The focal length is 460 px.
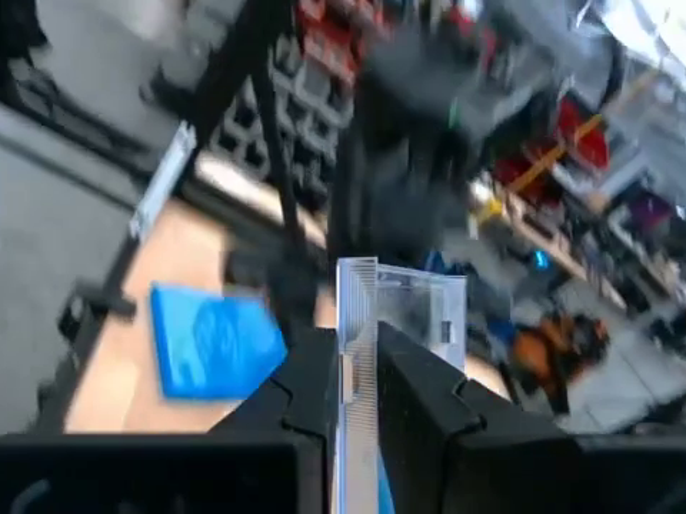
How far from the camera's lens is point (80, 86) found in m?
2.105

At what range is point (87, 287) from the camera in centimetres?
43.9

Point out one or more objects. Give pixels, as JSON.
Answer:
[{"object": "clear jewel case", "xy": [402, 309]}]

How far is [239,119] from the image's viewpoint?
6.975 ft

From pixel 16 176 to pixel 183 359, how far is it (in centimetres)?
156.2

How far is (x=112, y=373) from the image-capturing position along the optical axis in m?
0.403

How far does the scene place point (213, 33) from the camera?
2.287 m

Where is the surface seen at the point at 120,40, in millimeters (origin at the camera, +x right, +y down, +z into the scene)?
(-1350, -1314, 2686)

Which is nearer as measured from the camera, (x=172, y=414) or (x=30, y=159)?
(x=172, y=414)

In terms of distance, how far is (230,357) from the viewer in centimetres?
49.4

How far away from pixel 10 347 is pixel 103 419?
3.517 ft

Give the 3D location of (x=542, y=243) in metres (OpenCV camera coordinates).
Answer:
(1.143, -0.077, 2.753)

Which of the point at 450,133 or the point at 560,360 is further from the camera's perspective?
the point at 560,360

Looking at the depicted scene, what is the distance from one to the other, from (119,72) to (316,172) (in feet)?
4.064

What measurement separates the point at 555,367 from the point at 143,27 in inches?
137.79

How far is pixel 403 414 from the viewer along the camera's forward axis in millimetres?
77

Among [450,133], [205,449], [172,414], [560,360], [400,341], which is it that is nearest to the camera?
[205,449]

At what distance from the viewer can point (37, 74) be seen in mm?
557
